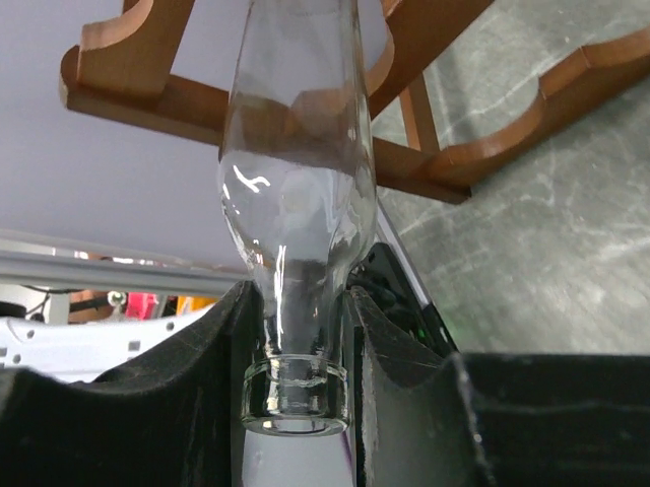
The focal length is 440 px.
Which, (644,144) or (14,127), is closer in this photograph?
(644,144)

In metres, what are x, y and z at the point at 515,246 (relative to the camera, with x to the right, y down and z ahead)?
(0.126, 0.002, 0.292)

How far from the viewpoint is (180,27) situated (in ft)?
0.601

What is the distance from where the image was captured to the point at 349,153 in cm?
14.5

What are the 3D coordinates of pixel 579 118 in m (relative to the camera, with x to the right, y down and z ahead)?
(0.151, -0.075, 0.262)

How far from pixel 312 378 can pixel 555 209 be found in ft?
0.702

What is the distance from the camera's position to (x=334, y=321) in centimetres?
13.6

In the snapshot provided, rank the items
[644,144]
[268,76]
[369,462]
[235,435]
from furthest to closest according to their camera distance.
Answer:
[644,144], [268,76], [235,435], [369,462]

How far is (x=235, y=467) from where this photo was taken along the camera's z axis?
110 millimetres

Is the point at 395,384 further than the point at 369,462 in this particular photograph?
No

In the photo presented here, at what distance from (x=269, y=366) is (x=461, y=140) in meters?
0.277

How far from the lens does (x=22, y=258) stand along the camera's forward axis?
0.541 m

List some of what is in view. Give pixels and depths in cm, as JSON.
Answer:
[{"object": "rack", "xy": [126, 60], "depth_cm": 19.5}, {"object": "bottle", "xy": [298, 183], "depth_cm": 13.7}]

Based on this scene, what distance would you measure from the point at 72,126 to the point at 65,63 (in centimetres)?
31.5

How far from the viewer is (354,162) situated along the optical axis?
0.145 m

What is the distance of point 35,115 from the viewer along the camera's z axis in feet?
1.507

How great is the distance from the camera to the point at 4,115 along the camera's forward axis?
454 millimetres

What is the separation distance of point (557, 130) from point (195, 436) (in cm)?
27.7
